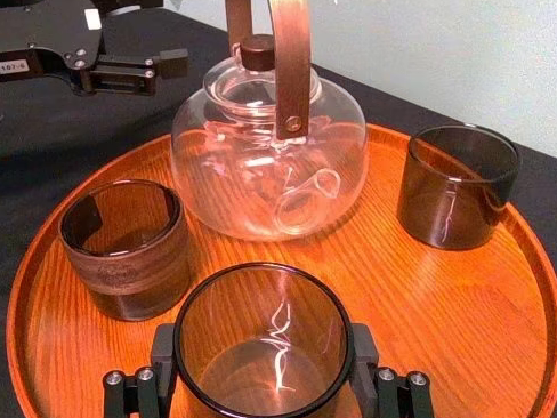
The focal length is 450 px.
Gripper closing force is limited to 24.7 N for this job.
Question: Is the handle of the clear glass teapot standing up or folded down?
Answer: Standing up

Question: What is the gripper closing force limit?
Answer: 24.7 N

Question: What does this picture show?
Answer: A gripper holds a dark-tinted glass cup over a round wooden tray that carries a clear glass teapot and two more tinted cups, with another robot arm at the upper left.

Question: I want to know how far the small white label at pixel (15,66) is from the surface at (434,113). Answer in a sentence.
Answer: It's about 36.9cm.

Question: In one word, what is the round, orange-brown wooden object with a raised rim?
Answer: Tray

